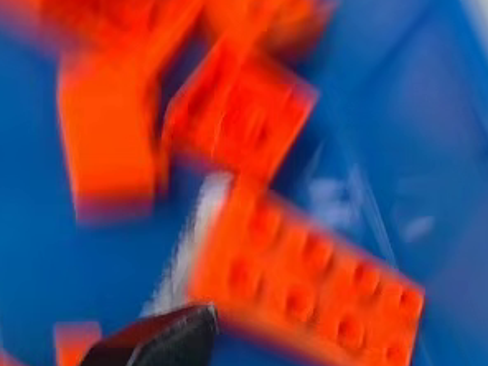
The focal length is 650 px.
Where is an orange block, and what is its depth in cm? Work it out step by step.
Location: (286, 284)
Edges: (207, 234), (411, 352)
Size in the image = sqrt((411 - 207)**2 + (352 - 234)**2) = 236 px
Real size ~ 6.0 cm
Distance from the camera = focal length * real size / size in the image = 650 * 6.0 / 236 = 16.5 cm
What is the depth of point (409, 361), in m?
0.170
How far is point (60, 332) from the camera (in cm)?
14.5
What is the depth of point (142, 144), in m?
0.159
